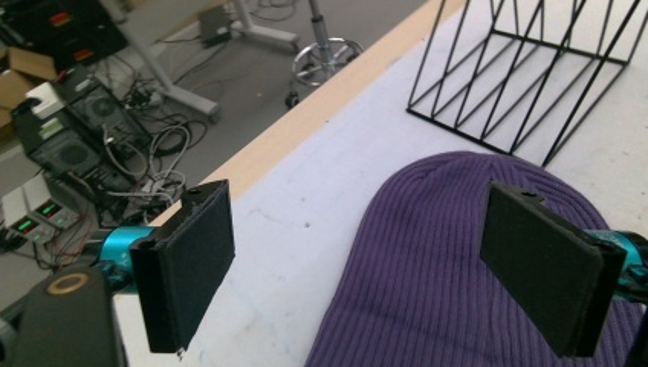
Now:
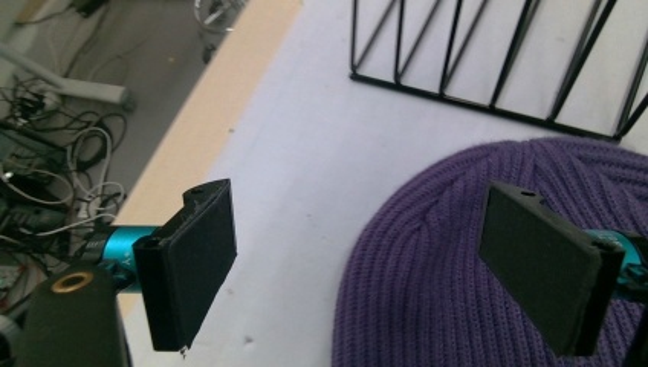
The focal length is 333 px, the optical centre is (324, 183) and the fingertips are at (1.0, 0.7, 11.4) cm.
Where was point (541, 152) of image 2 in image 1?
[497, 159]
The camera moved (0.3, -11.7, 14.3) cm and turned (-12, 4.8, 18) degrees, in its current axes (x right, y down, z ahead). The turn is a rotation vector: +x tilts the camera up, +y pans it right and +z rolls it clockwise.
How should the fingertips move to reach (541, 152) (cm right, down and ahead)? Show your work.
In image 1: (497, 159)
Lens distortion: small
With the camera's turn undone = (497, 159) rotated by (12, -4.8, -18) degrees = (445, 40)
Shift in y = 40 - 152 = -112 px
Pixels from centre = 40 - 183 = -143 px
Depth = (focal length * move down - pixels from centre * move ahead) / shift = (333 * (-11.7) - (-143) * 14.3) / (-112) = (-3896.1 - (-2044.9)) / (-112) = -1851.2 / (-112) = 16.5 cm
Right of the camera = (x - centre x) * depth / focal length = (541 - 324) * 16.5 / 333 = 10.8 cm
Down from the camera = (y - centre y) * depth / focal length = (152 - 183) * 16.5 / 333 = -1.5 cm
Offset = (right, down, depth) - fingertips = (10.8, -1.5, 16.5) - (1.0, 0.7, 11.4) = (9.8, -2.2, 5.1) cm
Between the fingers? no
